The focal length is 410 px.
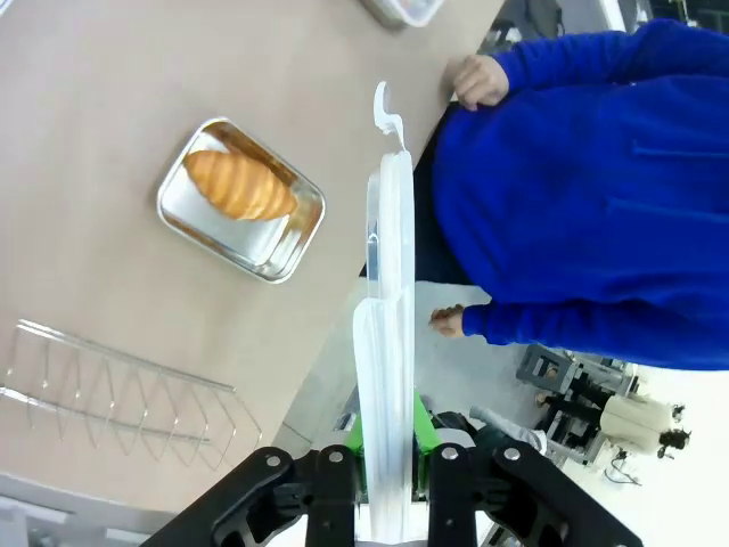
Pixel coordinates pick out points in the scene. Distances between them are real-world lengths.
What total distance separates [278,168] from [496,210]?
31.6 centimetres

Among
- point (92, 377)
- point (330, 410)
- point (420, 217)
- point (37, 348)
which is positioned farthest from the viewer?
point (330, 410)

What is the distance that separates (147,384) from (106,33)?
1.339ft

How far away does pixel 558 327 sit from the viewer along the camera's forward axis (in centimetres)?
57.6

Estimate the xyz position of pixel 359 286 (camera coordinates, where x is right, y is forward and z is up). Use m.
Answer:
(-0.026, 1.839, -0.012)

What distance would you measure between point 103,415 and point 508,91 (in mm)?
752

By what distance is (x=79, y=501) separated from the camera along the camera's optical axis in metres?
1.196

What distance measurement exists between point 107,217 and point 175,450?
319 millimetres

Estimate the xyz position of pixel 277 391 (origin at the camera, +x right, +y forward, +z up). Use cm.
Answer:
(-12.8, 58.0, -15.7)

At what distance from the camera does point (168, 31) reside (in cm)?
35.8

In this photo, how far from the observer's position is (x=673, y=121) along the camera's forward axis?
0.369 metres

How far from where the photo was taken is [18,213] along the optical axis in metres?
0.308

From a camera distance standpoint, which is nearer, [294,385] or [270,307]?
[270,307]

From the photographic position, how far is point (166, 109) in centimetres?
38.7

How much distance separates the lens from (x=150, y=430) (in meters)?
0.459

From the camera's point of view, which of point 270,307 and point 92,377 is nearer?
point 92,377

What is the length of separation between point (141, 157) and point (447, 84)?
0.507m

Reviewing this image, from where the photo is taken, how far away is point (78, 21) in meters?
0.289

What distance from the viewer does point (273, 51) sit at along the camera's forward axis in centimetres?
44.5

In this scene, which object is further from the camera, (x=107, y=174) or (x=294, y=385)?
(x=294, y=385)

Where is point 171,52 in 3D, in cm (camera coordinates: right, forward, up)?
(-21.3, 37.0, 25.4)

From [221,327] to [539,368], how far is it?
119.36 inches

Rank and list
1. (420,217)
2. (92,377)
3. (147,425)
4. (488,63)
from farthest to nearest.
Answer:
1. (420,217)
2. (488,63)
3. (147,425)
4. (92,377)
